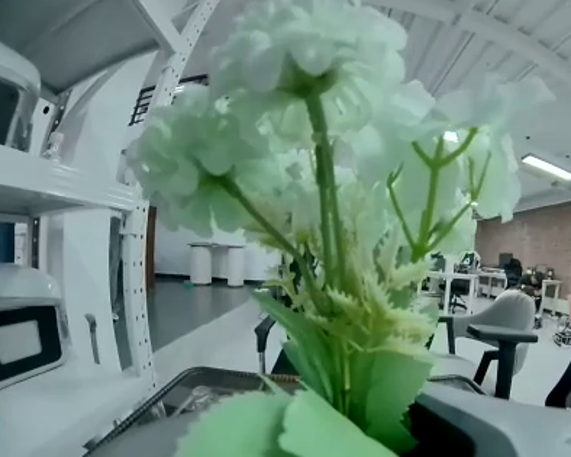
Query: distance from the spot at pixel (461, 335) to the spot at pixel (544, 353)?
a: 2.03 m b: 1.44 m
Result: a
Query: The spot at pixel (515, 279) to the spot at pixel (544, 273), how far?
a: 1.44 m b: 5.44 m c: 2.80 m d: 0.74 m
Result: d
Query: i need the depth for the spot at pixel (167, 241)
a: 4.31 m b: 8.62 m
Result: a
